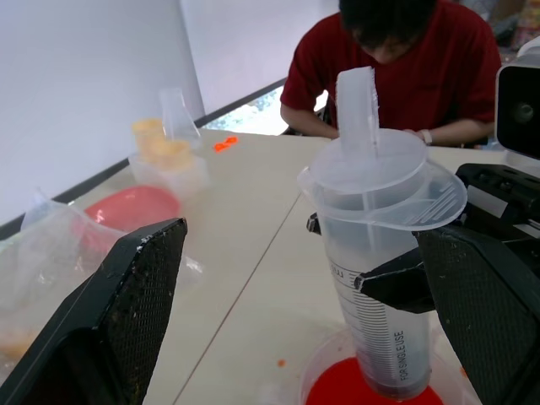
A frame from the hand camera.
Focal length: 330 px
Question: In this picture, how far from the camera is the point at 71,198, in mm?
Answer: 696 mm

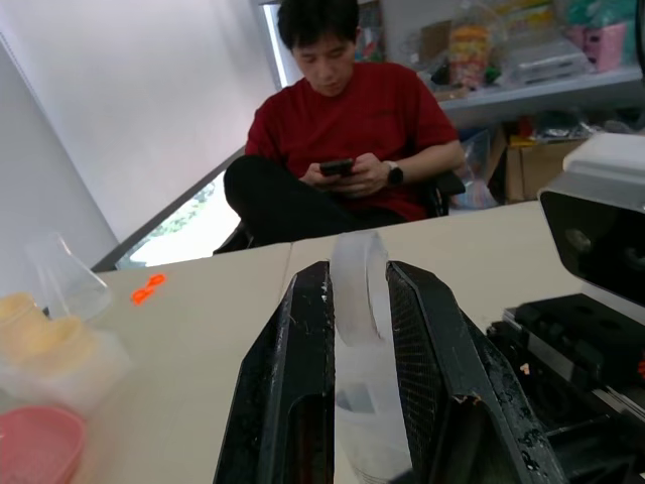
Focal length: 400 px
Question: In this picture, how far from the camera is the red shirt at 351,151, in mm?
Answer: 949 mm

